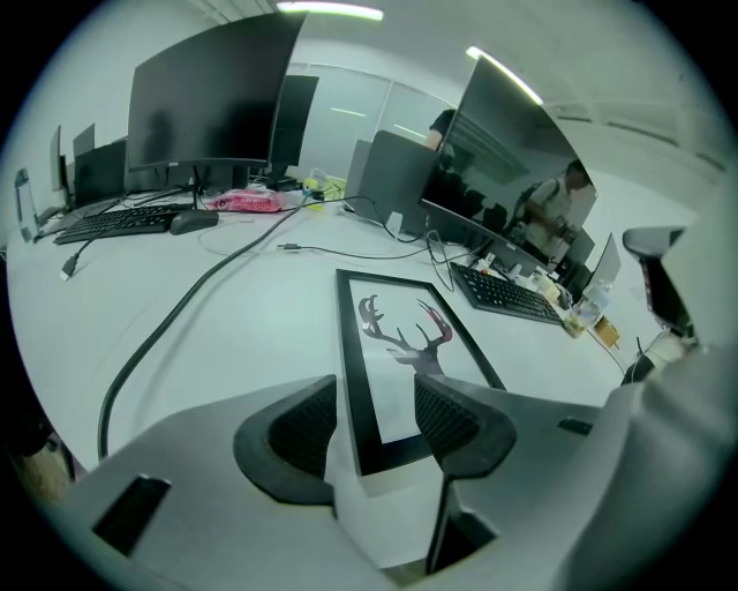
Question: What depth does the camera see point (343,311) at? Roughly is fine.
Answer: about 0.17m

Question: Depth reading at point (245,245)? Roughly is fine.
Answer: about 0.22m

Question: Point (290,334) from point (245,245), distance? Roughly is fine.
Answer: about 0.18m

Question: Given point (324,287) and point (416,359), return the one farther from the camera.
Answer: point (324,287)

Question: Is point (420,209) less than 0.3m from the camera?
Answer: no

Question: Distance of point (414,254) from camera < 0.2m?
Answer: no

